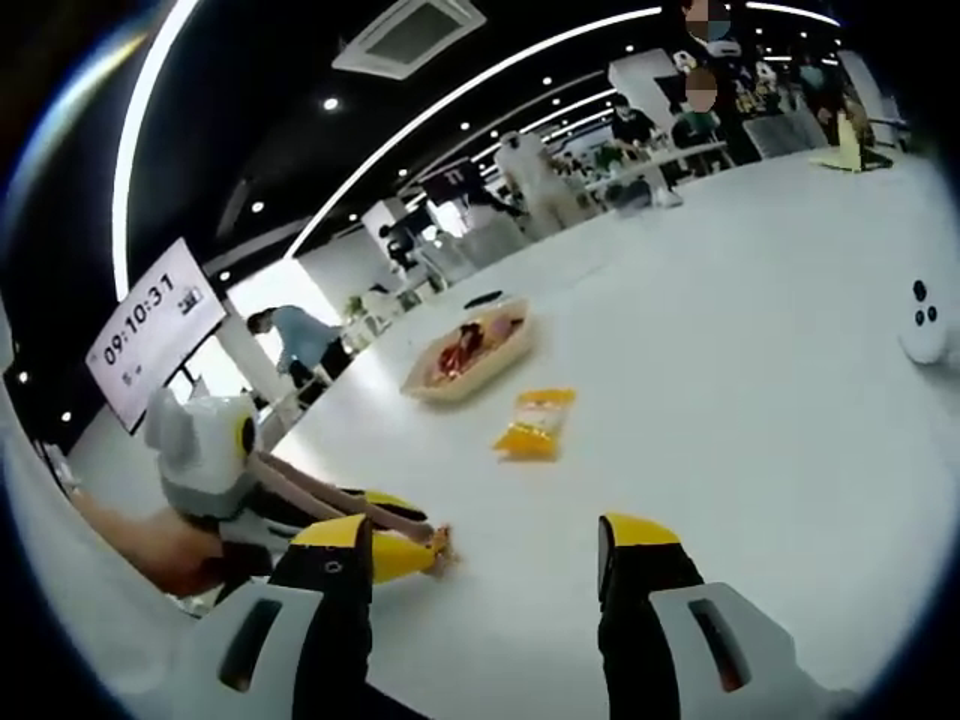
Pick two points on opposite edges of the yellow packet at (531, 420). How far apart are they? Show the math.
Real span ≈ 4.0 cm
Opposite edges: (513, 415), (560, 430)
Span in pixels = sqrt((560 - 513)^2 + (430 - 415)^2) = 49 px
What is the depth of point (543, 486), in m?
0.203
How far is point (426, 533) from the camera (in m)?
0.203
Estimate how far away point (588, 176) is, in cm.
269.8
